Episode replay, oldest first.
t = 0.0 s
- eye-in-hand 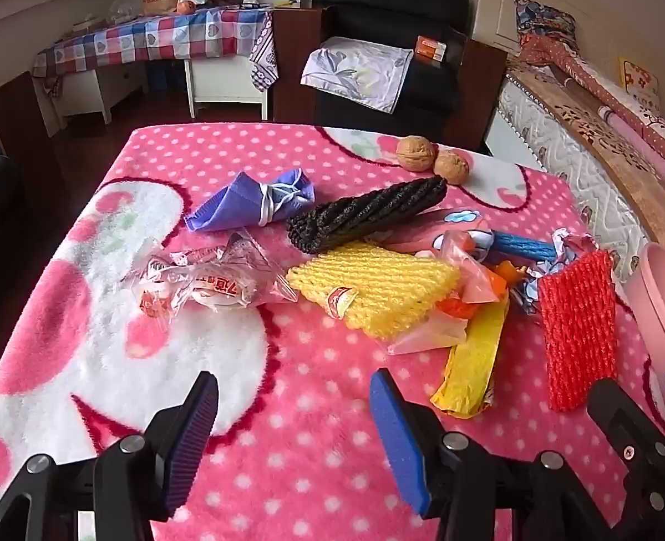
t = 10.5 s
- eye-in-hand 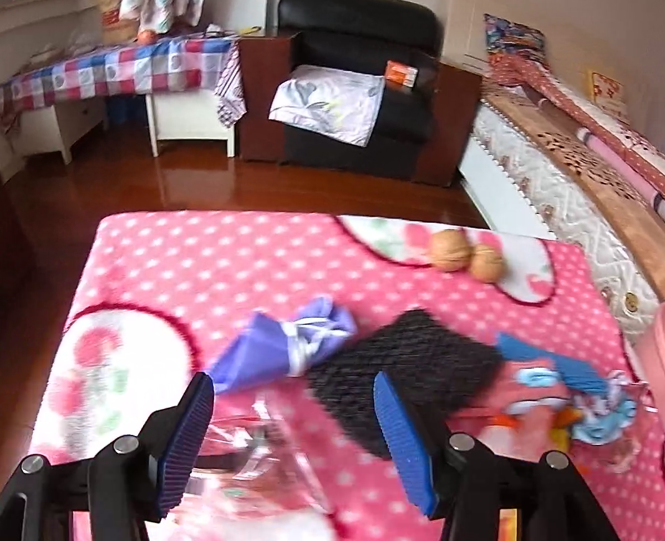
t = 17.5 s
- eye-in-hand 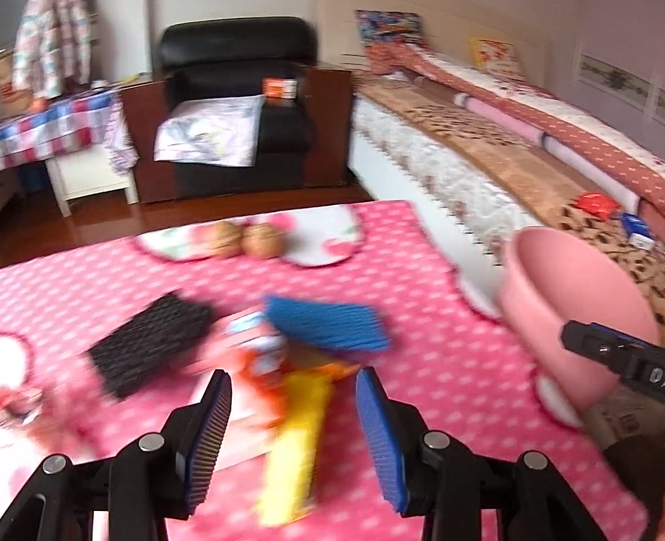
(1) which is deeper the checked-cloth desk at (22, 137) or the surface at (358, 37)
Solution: The surface at (358, 37)
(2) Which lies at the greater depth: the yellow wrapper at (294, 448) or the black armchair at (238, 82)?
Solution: The black armchair
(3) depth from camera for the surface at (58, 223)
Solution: 1227 mm
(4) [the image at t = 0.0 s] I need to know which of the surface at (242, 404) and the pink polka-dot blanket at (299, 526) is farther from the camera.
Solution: The surface at (242, 404)
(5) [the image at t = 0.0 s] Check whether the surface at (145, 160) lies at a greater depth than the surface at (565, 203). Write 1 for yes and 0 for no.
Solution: 0
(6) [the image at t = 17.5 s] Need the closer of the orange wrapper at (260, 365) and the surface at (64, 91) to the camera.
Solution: The orange wrapper at (260, 365)
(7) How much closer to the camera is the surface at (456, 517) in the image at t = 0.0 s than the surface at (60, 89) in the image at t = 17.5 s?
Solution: 985 mm
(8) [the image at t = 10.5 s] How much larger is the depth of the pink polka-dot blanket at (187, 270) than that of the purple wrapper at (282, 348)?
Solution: 63 mm
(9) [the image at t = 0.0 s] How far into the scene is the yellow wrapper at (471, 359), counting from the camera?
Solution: 172 mm
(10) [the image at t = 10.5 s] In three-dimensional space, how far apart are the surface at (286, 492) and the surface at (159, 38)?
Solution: 1564 mm
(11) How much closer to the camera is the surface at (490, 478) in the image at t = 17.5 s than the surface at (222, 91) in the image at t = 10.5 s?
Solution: 1055 mm
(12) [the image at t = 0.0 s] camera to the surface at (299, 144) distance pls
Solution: 325 mm
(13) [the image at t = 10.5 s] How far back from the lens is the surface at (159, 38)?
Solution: 1047 mm
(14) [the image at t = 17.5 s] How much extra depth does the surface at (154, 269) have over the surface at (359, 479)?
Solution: 118 mm
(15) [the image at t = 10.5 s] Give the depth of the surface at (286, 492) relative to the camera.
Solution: 144 mm
